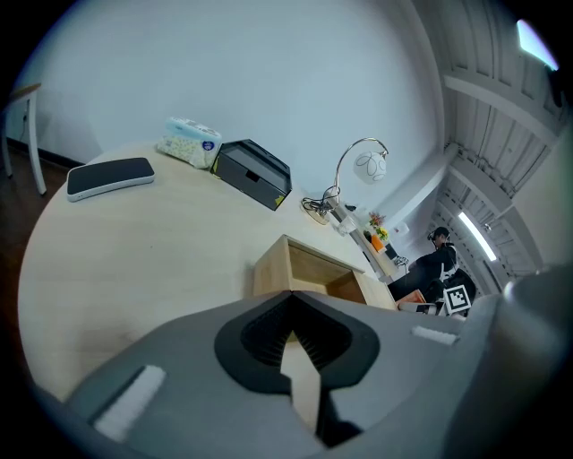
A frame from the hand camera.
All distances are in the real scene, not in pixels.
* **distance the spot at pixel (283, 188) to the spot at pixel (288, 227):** 11.2 centimetres
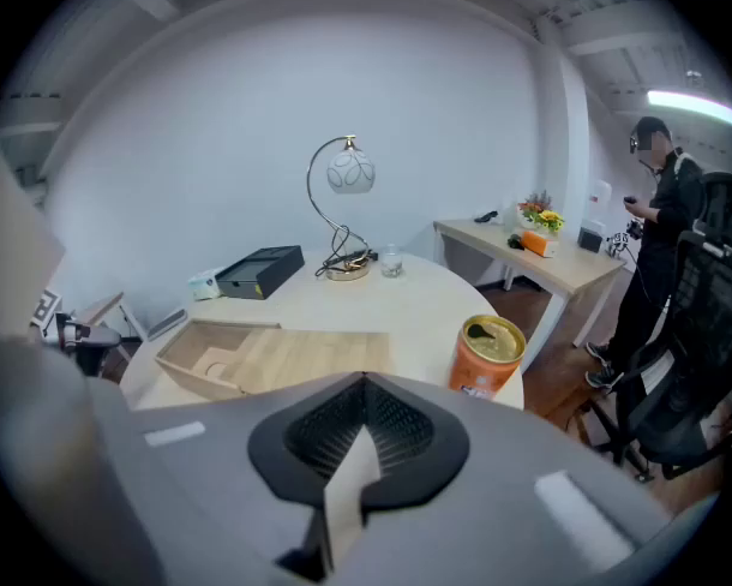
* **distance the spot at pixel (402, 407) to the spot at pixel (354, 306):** 34.2 centimetres
